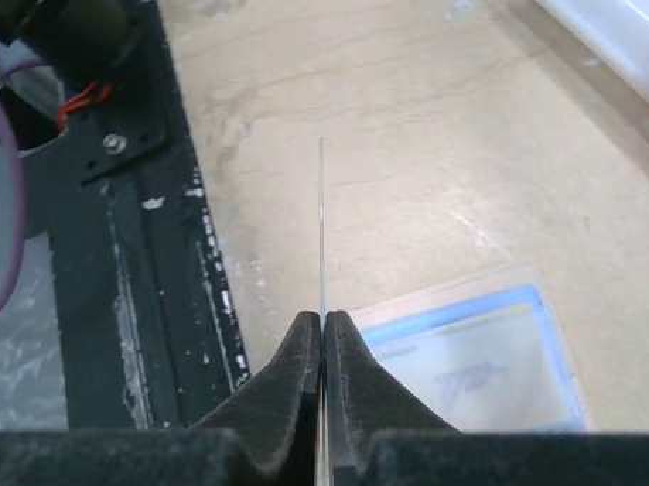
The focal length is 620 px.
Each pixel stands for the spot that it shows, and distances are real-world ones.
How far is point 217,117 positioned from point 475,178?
170 millimetres

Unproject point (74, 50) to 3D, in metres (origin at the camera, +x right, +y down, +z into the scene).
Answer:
(-0.158, -0.122, 0.392)

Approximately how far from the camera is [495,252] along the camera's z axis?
30.0 centimetres

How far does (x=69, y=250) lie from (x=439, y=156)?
233 millimetres

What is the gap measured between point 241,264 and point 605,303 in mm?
189

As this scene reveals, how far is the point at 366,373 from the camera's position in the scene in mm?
101

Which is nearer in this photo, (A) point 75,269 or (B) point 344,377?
(B) point 344,377

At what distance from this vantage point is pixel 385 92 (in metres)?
0.35

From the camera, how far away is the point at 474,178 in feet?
1.04

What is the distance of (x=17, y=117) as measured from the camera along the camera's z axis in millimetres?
425

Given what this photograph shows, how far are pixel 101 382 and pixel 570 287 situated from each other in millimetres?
253

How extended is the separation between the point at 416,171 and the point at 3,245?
27.6 centimetres

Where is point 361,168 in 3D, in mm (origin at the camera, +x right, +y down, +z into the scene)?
(20, -41, 341)

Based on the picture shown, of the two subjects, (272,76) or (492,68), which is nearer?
(492,68)

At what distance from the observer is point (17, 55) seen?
43.3 cm

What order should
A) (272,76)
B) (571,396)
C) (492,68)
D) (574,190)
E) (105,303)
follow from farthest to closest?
(272,76) > (105,303) > (492,68) > (574,190) > (571,396)

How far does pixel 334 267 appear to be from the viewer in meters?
0.33

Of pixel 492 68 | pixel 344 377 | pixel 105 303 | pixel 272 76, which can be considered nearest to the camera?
pixel 344 377

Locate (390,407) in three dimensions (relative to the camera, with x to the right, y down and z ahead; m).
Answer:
(0.009, 0.023, 0.086)

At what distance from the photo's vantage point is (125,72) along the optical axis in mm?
418

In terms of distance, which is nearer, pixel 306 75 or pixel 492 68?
pixel 492 68

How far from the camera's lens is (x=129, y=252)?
0.37 metres

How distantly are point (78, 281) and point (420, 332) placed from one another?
8.36 inches
